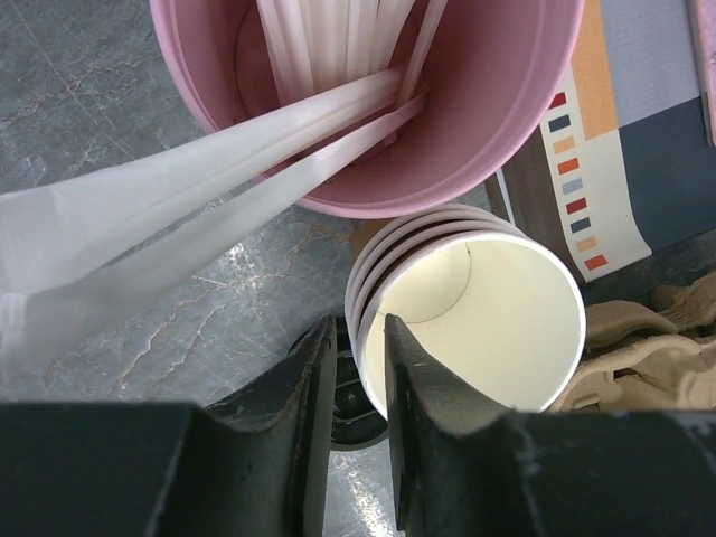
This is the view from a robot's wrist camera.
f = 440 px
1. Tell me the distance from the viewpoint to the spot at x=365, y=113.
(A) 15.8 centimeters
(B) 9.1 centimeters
(A) 15.8 centimeters
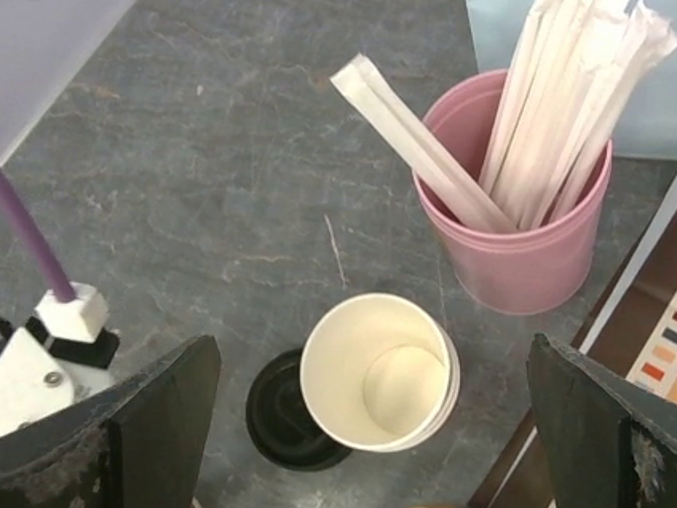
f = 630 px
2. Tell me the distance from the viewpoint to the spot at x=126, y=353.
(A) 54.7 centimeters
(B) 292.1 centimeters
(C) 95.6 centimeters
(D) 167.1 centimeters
(A) 54.7 centimeters
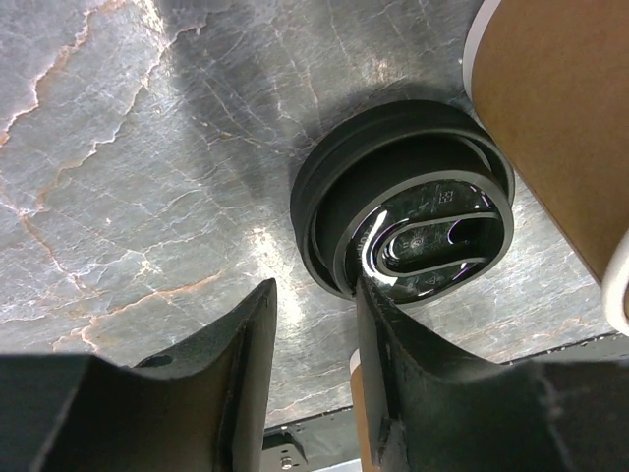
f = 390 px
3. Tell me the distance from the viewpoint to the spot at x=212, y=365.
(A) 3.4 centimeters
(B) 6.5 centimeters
(B) 6.5 centimeters
